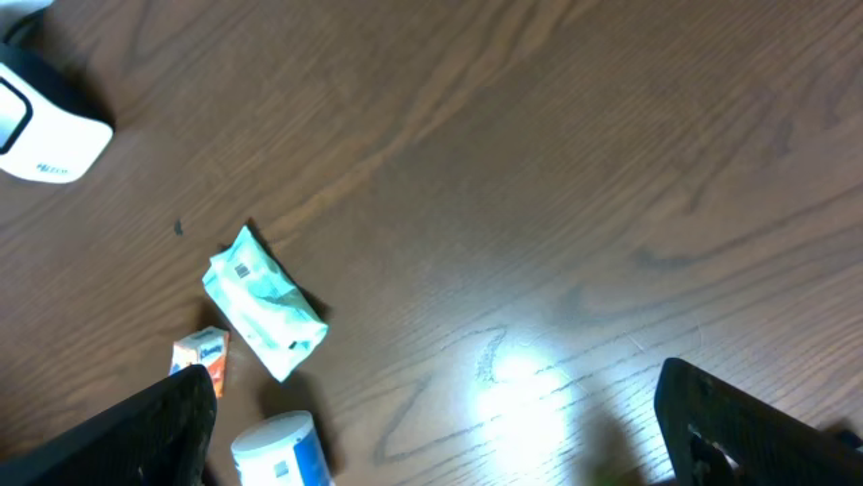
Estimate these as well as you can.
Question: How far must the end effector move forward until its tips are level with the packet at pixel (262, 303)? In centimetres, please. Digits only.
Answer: 27.6

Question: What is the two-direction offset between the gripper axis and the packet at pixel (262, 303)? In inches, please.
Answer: 6.2 to the left, 6.0 down

